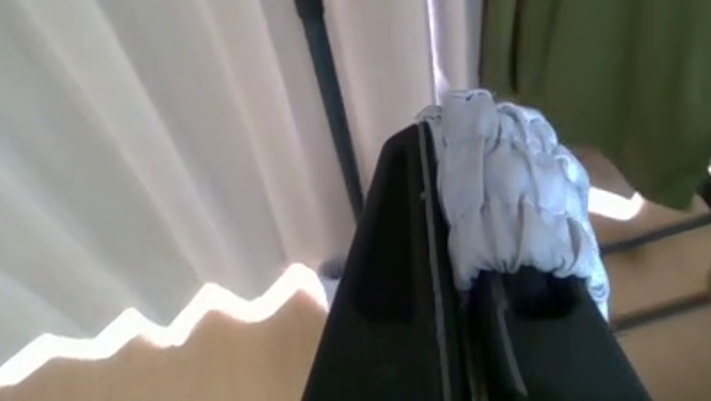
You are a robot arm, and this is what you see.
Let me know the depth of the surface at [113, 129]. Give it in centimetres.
85.4
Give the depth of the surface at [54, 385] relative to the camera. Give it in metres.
1.224
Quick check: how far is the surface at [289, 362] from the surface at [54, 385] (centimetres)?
48.1
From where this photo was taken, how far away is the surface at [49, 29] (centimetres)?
71.3
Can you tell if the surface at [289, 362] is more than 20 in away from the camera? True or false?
true
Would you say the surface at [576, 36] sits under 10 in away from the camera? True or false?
false
